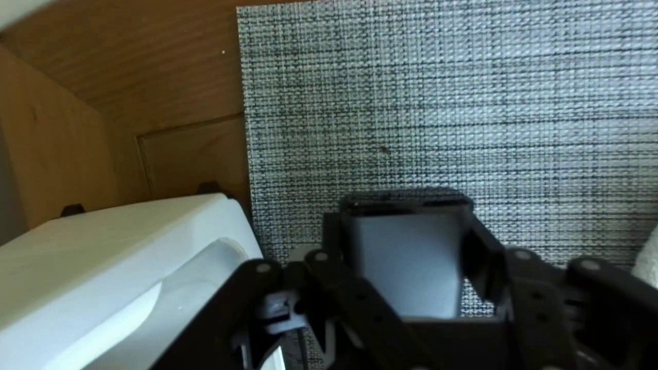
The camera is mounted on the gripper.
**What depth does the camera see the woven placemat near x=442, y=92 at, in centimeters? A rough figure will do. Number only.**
18

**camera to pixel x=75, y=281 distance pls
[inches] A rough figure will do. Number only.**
4

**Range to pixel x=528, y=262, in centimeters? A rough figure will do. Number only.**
12

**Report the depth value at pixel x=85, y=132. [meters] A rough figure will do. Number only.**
0.21

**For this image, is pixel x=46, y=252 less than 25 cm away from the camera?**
Yes.

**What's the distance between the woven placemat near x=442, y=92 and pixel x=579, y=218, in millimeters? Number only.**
88

